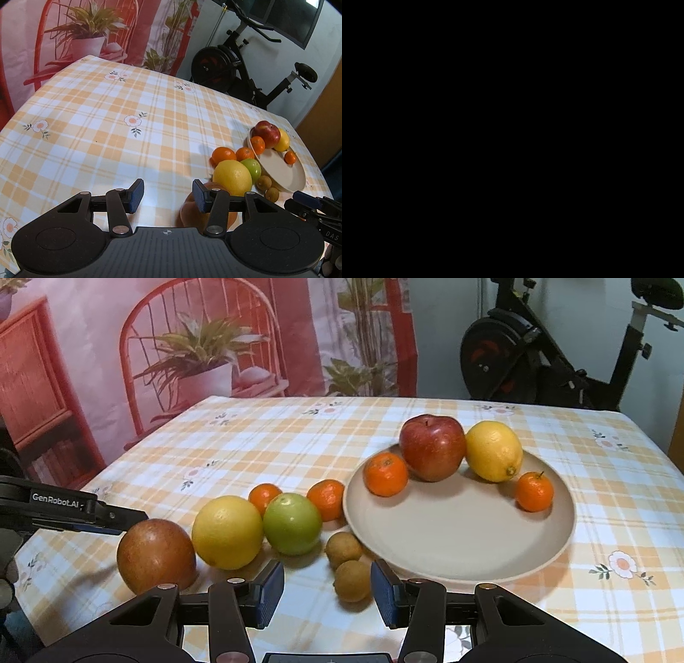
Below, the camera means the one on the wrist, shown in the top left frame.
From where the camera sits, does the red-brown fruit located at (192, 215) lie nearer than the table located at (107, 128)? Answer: yes
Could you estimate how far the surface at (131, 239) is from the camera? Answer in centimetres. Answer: about 5.4 cm
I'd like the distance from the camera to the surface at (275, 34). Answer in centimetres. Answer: about 91.8 cm
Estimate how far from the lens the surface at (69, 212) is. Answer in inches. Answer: about 2.9 in
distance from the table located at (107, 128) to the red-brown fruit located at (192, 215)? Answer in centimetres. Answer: about 18.4 cm
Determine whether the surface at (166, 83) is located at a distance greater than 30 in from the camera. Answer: no
